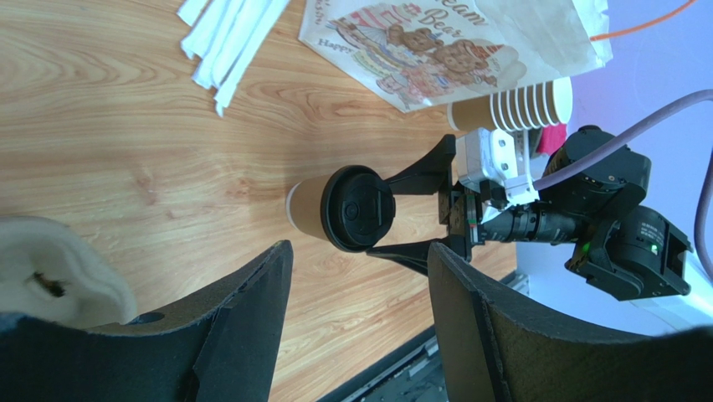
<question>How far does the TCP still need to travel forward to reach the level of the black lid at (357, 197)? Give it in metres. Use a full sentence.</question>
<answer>The remaining forward travel before the fingers are even with the black lid at (357, 197) is 0.15 m.</answer>
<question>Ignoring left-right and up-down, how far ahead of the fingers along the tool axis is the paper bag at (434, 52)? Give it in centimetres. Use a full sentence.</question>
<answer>Along the tool axis, the paper bag at (434, 52) sits beyond the tool tip by 32 cm.</answer>
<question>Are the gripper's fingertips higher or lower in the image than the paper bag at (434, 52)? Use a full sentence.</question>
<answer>In the image, the gripper's fingertips appear lower than the paper bag at (434, 52).</answer>
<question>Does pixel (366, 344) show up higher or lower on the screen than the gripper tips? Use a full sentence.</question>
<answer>In the photo, pixel (366, 344) appears lower than the gripper tips.</answer>
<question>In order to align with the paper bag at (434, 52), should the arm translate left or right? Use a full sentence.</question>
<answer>Aligning the TCP with the paper bag at (434, 52) requires a shift to the right.</answer>
